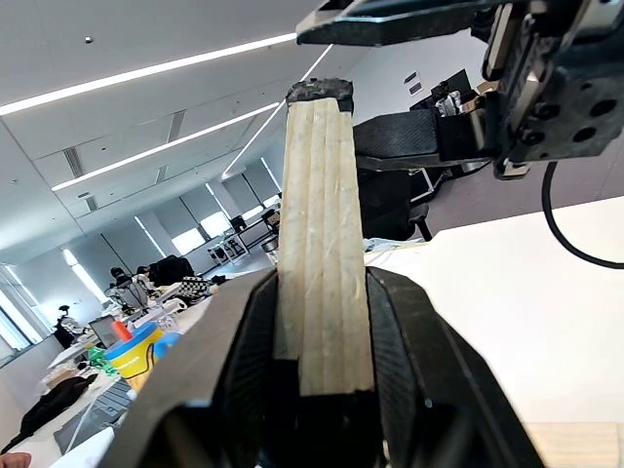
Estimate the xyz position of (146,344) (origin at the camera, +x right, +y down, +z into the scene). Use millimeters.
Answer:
(-270, 141, 466)

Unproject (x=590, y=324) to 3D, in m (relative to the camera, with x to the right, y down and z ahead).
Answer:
(0.285, 0.072, 0.308)

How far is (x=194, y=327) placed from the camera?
63mm

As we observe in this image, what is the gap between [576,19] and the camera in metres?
0.087

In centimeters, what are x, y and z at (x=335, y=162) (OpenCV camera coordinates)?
(0.6, -3.3, 10.6)

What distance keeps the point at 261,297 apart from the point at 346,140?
0.069 m

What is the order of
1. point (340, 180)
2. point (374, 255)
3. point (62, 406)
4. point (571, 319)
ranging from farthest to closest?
point (62, 406) > point (374, 255) > point (571, 319) > point (340, 180)

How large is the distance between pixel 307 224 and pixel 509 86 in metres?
0.108

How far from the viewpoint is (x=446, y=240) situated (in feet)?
2.236

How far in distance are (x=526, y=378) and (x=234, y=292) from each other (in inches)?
13.21

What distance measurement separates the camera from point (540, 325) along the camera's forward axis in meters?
0.341

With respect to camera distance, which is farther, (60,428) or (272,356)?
(60,428)

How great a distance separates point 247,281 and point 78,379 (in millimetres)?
1525

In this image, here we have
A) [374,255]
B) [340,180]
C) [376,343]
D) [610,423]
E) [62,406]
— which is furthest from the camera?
[62,406]

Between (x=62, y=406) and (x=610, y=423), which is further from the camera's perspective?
(x=62, y=406)

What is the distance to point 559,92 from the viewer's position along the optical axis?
98 millimetres

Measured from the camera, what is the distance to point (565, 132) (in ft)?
0.367

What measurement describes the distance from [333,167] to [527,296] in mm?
402

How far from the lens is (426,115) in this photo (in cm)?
16.3

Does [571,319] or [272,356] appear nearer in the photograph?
[272,356]

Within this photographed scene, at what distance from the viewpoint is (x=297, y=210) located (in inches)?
3.90

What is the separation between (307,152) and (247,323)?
0.233ft

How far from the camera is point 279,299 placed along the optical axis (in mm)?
87
